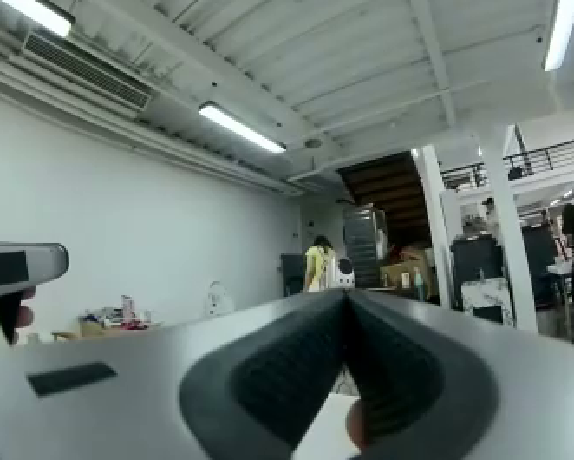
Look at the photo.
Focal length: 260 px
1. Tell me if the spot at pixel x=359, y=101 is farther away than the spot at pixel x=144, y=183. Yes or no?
No.
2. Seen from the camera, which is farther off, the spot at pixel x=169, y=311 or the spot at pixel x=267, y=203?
The spot at pixel x=267, y=203.
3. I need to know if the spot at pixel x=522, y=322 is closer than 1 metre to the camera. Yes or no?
No.
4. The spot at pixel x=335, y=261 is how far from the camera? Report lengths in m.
2.82 metres.
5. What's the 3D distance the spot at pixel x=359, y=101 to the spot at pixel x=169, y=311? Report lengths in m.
3.37 metres.
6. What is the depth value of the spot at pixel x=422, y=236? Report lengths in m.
4.42 metres.
